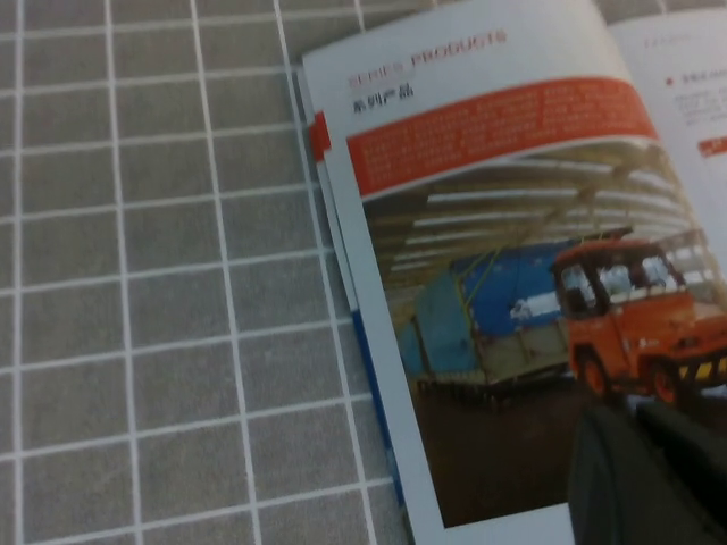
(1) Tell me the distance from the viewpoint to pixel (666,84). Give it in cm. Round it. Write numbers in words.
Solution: forty-three centimetres
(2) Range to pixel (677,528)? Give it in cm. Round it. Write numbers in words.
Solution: seven centimetres
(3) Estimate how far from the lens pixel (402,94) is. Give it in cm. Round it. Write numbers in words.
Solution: thirty-seven centimetres
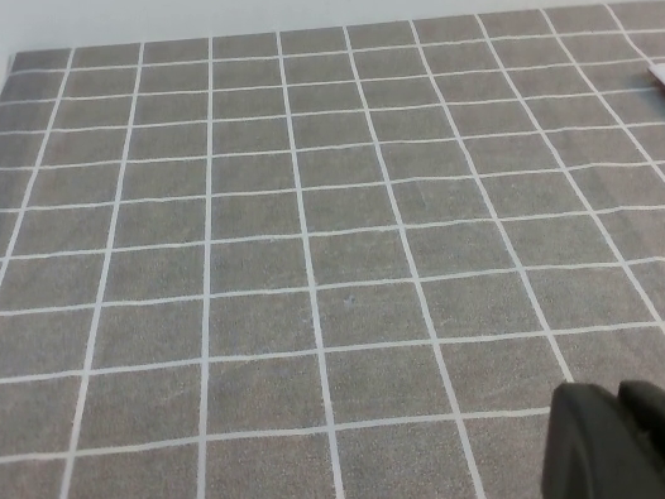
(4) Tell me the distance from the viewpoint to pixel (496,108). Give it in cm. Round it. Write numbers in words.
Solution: fifty centimetres
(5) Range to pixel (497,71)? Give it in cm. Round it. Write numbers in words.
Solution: fifty-four centimetres
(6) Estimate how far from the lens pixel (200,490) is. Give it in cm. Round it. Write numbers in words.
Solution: twenty-eight centimetres
